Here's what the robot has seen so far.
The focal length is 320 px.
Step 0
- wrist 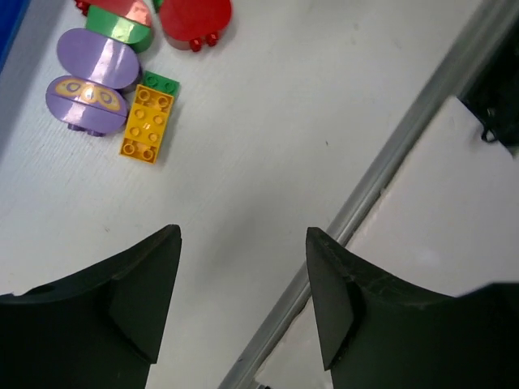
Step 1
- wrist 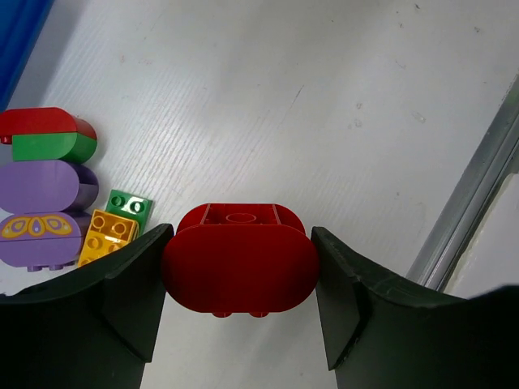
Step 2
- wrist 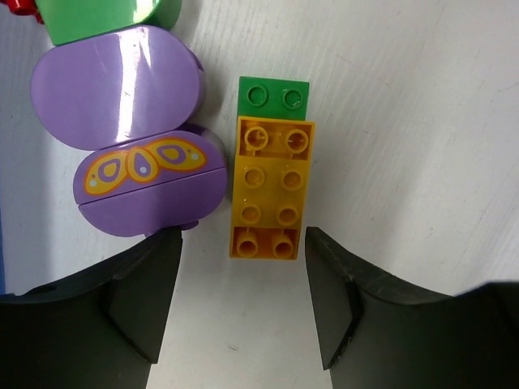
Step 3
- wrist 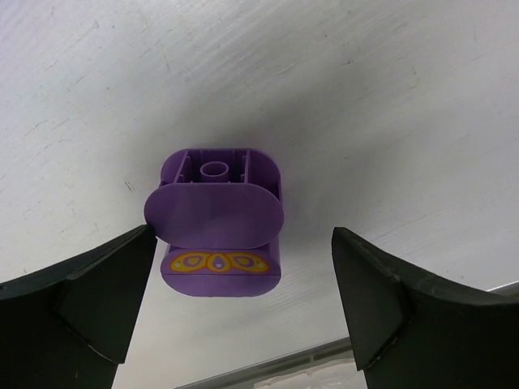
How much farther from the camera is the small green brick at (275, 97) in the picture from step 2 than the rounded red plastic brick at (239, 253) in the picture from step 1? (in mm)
22

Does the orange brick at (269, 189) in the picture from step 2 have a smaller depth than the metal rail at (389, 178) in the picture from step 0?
Yep.

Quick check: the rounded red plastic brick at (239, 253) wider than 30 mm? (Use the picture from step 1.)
Yep.

